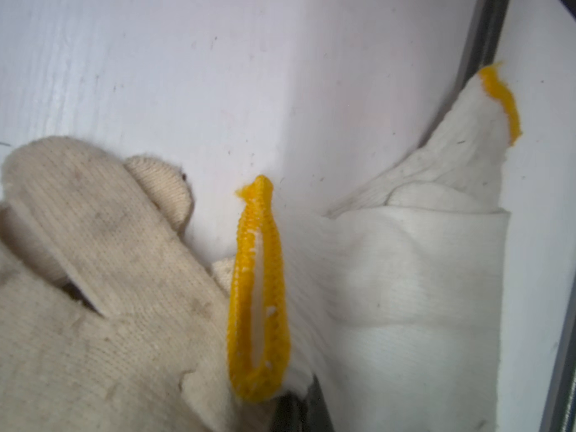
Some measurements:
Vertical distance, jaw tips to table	4 centimeters.
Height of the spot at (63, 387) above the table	2 centimeters.
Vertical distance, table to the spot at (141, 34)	0 centimeters.
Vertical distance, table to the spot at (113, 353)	2 centimeters.
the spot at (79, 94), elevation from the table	0 centimeters.
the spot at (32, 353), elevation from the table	2 centimeters.
